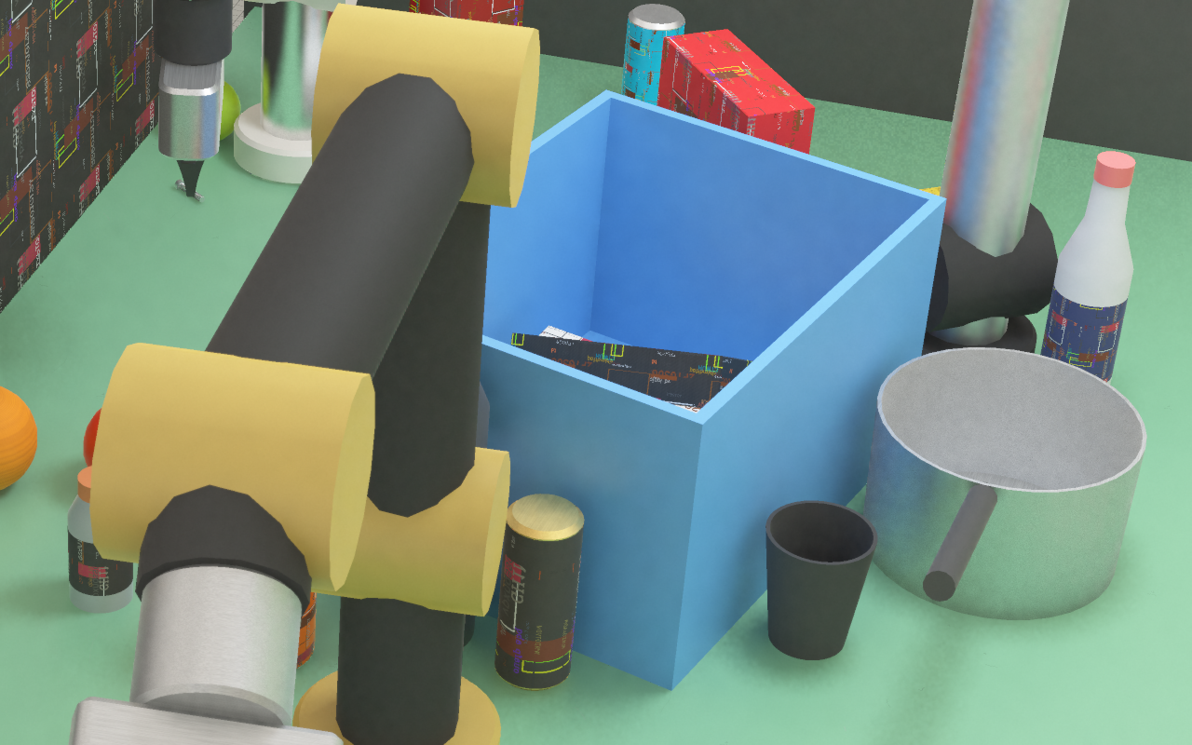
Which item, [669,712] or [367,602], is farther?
[669,712]

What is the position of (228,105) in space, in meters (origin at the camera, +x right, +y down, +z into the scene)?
(-0.337, -0.245, 2.578)

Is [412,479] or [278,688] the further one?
[412,479]

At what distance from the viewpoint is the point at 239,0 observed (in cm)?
491.9

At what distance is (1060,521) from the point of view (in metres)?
2.014

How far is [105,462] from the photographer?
1289mm

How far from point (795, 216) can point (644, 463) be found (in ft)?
1.306

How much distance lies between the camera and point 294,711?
185.1cm

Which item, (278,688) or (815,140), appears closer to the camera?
(278,688)

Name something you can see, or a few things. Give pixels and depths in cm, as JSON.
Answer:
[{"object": "cup", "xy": [815, 575], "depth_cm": 194.5}, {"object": "bottle", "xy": [1094, 276], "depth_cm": 222.1}]

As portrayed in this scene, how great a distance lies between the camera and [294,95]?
8.279 ft

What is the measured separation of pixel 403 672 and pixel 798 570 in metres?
0.317

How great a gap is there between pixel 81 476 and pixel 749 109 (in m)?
0.630

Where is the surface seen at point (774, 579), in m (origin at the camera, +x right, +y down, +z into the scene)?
(0.125, 0.146, 1.972)

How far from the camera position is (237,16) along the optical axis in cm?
486.2

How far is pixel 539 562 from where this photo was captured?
187.9 cm

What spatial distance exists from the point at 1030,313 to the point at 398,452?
2.674 ft

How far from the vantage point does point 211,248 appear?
243.7 centimetres
